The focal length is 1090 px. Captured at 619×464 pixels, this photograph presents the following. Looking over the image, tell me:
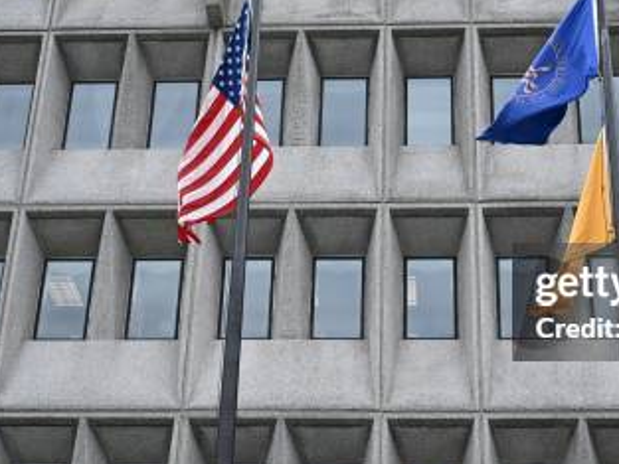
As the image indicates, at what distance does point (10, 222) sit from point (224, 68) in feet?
27.8

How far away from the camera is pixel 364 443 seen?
814 inches

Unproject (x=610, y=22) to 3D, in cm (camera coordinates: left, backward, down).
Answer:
(-643, -2273, -448)

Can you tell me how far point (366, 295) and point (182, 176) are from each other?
6.49 m

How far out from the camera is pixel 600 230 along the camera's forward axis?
1424 cm

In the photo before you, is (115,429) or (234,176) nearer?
(234,176)

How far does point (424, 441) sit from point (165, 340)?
216 inches

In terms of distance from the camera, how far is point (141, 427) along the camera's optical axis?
20.9 metres

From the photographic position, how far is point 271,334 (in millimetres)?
21938

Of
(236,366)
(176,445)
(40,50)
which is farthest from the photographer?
(40,50)

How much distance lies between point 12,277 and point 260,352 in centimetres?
515

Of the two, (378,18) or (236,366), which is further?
(378,18)

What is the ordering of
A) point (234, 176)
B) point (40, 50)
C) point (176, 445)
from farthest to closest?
point (40, 50) > point (176, 445) > point (234, 176)

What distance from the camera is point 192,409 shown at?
68.0ft

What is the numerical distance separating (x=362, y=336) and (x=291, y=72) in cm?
612

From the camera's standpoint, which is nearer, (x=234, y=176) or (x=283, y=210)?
(x=234, y=176)

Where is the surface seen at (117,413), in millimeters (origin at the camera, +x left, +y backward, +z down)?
(3539, -20853, 3367)

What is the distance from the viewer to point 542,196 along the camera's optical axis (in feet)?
70.8

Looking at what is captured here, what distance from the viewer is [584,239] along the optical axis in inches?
569

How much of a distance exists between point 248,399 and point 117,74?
8.47m

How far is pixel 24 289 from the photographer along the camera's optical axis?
22458 millimetres

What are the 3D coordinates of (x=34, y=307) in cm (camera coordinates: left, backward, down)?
(559, -2296, 152)

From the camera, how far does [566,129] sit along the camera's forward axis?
2255cm
